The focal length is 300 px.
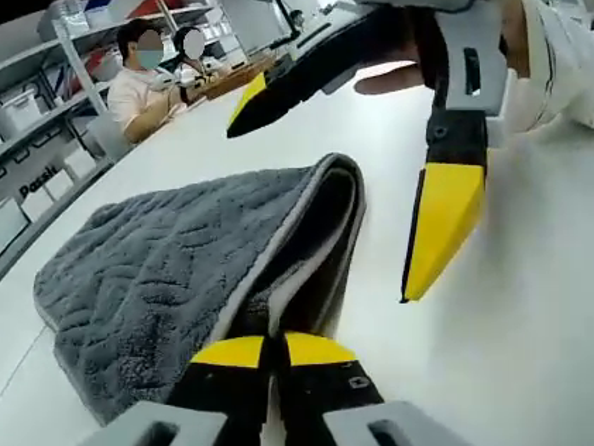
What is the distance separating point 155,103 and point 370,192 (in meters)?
1.30

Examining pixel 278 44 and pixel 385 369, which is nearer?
pixel 385 369

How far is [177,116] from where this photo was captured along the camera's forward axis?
1.23 meters

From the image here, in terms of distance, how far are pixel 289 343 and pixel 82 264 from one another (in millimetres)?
243

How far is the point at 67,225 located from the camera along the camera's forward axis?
1.854ft

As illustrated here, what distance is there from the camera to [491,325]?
96 mm

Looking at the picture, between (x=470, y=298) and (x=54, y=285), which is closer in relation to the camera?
(x=470, y=298)

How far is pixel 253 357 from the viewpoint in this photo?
3.57 inches

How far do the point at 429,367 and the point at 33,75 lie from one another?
3.25m

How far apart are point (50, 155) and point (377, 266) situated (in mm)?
2925

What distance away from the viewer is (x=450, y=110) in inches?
3.78

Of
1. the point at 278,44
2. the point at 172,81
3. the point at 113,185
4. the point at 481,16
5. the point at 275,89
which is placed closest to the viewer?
the point at 481,16

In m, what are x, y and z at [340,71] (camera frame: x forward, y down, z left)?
(0.174, -0.097, -0.030)

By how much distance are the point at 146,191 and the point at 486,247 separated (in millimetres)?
464

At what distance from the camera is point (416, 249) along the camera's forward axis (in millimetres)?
94

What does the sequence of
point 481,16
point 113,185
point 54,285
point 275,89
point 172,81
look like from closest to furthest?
1. point 481,16
2. point 275,89
3. point 54,285
4. point 113,185
5. point 172,81

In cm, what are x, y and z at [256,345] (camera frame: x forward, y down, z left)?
(10.0, 4.4, 1.4)

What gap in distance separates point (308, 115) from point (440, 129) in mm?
324

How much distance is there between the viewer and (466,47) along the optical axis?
0.10 metres

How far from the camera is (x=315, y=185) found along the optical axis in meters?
0.16

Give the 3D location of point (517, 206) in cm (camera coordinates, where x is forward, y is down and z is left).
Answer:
(13.2, -0.6, -12.2)

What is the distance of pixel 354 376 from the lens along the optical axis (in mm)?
80

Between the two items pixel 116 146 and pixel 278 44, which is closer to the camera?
pixel 116 146
